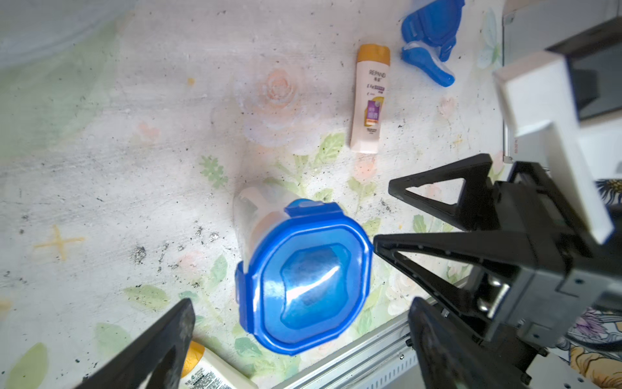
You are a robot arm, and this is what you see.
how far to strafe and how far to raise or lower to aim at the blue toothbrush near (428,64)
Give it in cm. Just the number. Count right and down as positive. (17.4, -9.6)
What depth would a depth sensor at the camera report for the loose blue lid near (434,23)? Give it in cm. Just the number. 30.2
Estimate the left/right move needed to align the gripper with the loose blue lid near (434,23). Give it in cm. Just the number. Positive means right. 18.2
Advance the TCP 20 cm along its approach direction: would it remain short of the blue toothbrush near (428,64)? Yes
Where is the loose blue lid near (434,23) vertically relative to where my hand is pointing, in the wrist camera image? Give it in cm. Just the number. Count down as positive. -14.3
